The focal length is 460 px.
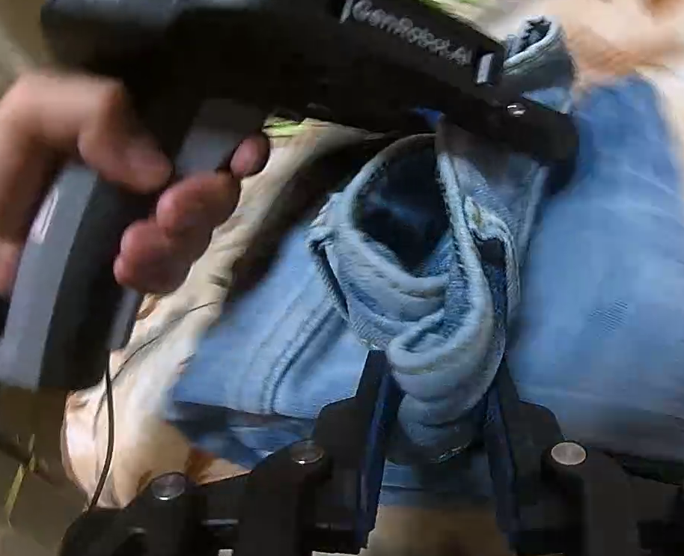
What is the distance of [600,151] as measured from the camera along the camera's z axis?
152 mm

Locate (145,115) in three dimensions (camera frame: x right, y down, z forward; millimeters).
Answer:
(-58, -44, 118)

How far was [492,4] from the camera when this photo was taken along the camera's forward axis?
474 mm

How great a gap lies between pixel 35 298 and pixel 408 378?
11.5 cm

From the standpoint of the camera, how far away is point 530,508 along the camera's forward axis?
69 millimetres

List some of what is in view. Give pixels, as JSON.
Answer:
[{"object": "pants", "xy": [603, 254]}]

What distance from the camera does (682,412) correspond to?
0.324 feet

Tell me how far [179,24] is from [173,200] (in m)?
0.051

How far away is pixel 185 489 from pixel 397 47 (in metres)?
0.109

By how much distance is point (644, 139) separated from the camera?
145 mm

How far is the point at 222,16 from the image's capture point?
0.087 meters

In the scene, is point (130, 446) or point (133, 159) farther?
point (130, 446)

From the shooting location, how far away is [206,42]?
0.094 m

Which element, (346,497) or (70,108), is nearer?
(346,497)

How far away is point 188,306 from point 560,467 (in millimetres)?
431

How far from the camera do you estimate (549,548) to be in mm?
67

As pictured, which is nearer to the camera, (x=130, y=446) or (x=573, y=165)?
(x=573, y=165)

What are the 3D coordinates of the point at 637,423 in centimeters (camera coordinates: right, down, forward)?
(7.9, 4.3, 10.4)
